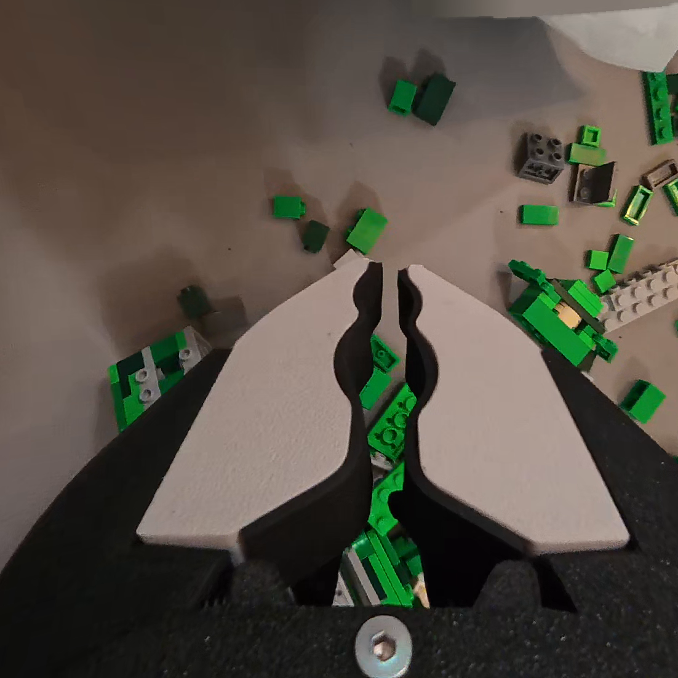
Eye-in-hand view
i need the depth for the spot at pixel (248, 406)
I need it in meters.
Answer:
0.085 m
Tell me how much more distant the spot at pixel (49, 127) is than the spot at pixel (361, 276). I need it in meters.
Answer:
0.070 m
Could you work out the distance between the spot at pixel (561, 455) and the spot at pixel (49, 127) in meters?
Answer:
0.202 m
